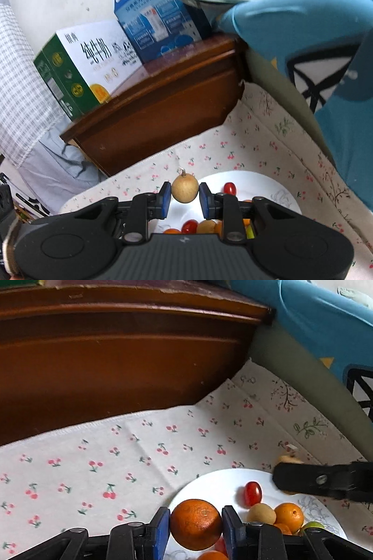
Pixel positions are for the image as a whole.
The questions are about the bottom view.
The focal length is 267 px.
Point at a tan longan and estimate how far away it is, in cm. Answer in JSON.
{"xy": [262, 513], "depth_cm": 24.3}
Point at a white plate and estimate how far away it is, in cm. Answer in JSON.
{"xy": [215, 483], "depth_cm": 27.8}
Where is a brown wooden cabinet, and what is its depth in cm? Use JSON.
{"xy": [83, 362], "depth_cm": 27.9}
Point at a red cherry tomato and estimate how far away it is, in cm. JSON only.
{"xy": [252, 493], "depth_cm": 27.0}
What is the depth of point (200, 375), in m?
0.38
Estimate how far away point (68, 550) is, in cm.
7.8
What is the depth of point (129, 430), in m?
0.31
